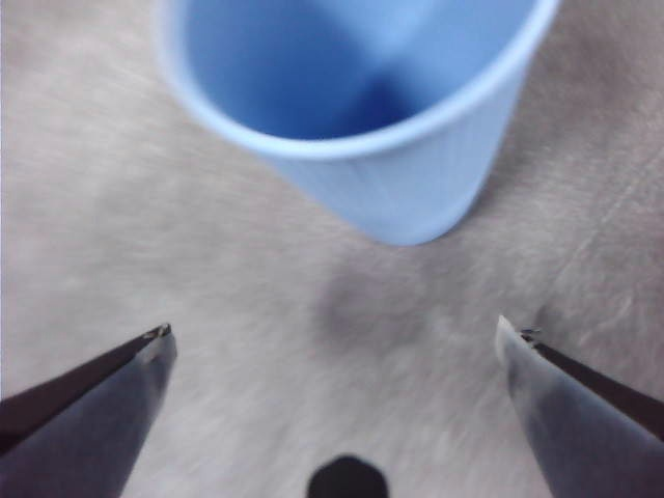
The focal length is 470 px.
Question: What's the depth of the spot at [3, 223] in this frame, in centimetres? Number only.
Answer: 24.0

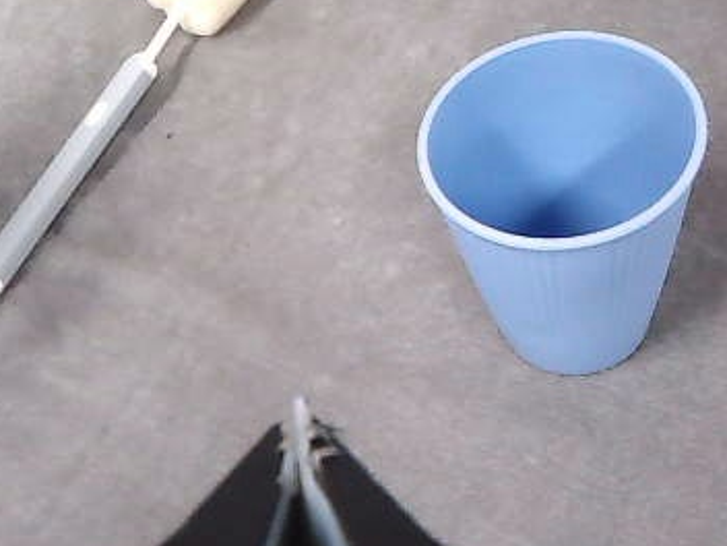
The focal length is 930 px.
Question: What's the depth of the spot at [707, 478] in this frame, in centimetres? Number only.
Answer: 32.6

